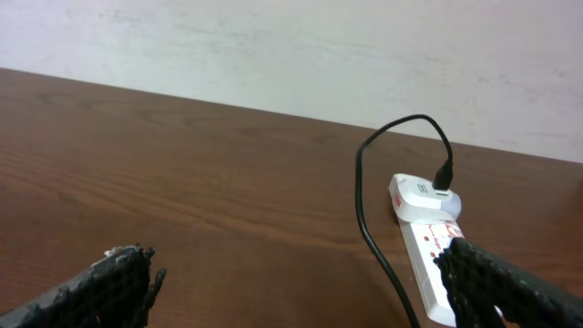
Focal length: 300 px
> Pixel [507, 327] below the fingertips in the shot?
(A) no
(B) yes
(B) yes
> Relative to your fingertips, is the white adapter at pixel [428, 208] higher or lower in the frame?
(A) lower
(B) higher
(B) higher
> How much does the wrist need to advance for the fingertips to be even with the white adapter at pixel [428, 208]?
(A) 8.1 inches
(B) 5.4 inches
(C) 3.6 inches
(A) 8.1 inches
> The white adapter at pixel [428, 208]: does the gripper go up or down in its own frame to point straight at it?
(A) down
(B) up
(A) down
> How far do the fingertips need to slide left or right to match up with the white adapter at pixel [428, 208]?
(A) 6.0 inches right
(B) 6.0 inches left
(A) 6.0 inches right
